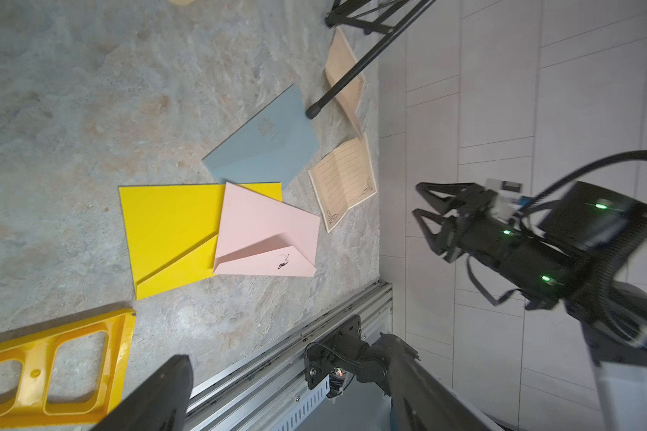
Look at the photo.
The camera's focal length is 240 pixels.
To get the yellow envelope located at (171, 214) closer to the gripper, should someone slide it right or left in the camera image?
right

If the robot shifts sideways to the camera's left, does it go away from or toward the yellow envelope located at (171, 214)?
toward

